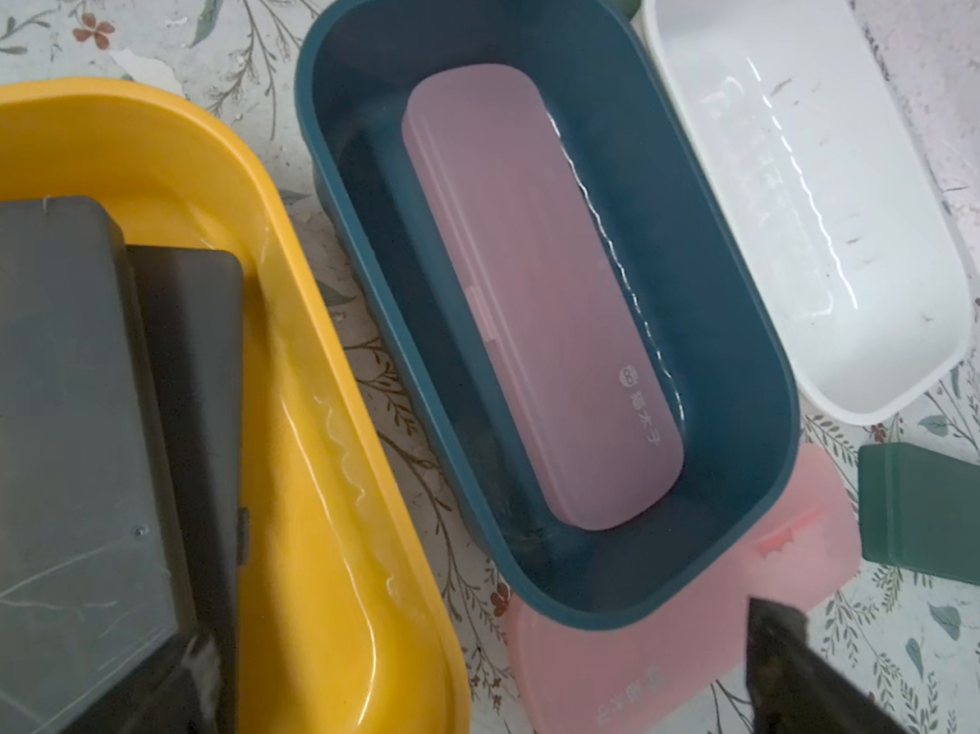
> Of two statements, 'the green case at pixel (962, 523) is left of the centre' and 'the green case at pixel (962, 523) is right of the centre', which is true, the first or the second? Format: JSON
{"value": "the second"}
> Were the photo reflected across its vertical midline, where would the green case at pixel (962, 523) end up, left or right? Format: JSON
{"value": "left"}
